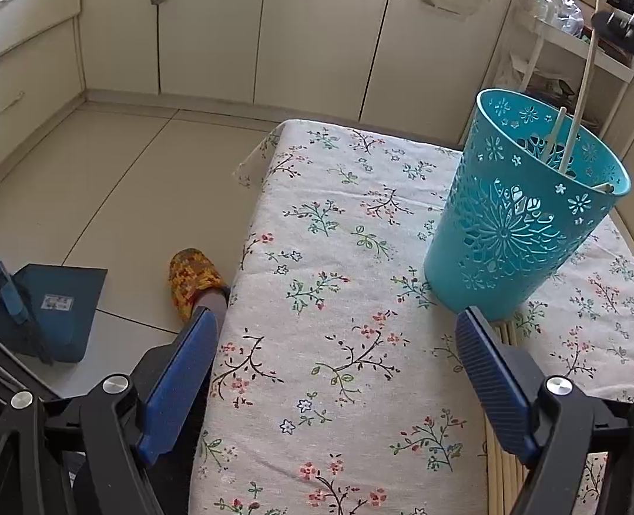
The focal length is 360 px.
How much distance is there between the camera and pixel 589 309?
0.298m

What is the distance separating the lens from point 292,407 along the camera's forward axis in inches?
8.45

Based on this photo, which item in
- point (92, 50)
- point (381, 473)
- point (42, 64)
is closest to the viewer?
point (381, 473)

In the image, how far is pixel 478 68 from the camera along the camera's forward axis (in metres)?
0.935

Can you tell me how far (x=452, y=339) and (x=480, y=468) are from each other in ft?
0.350

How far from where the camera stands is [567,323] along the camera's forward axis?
0.285 metres

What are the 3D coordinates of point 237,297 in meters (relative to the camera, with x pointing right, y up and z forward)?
(-0.059, -0.030, 0.263)

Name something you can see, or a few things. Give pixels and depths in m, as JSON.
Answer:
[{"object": "flower-clothed counter", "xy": [337, 363], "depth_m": 0.241}, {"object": "turquoise holder", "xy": [519, 210], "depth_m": 0.191}]

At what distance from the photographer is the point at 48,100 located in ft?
3.049

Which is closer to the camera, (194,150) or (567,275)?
(567,275)

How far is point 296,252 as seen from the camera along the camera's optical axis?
0.298 metres

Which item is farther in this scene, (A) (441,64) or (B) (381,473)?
(A) (441,64)

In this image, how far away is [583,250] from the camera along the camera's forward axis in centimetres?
35.7

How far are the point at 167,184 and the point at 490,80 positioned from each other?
1041 millimetres

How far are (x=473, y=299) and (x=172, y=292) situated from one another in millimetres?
596

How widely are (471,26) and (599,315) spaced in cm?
93.5

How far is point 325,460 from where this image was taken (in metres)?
0.195

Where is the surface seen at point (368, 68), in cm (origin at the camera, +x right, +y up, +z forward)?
(15.8, 58.2, 100.4)
